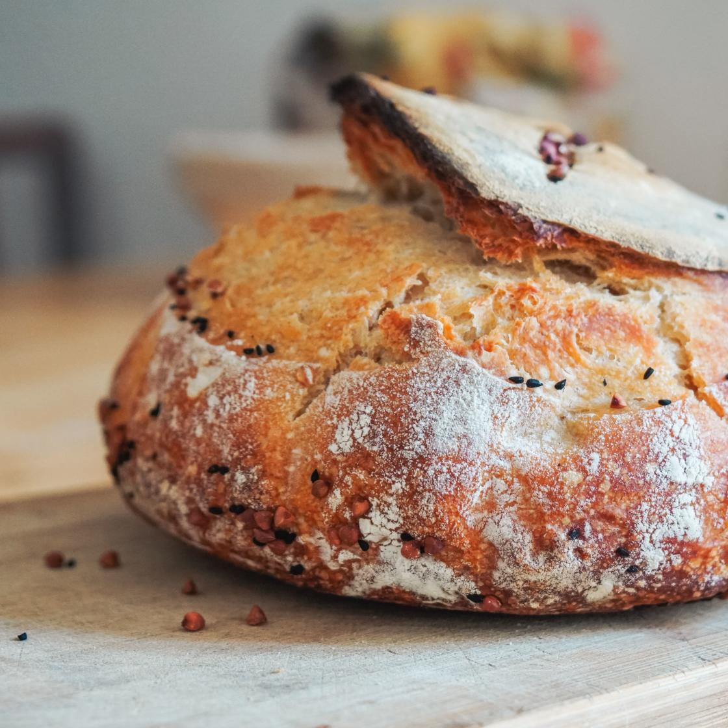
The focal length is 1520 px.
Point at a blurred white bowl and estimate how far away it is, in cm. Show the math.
Location: (255, 169)
Edges: (176, 175), (346, 162)
Size in pixels = sqrt((346 - 176)^2 + (175 - 162)^2) = 170 px
True size ≈ 10.0 cm
Depth = focal length * true size / size in pixels = 1520 * 10.0 / 170 = 89.4 cm
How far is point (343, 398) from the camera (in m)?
0.454
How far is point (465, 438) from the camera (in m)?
0.445
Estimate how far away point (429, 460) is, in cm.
44.4
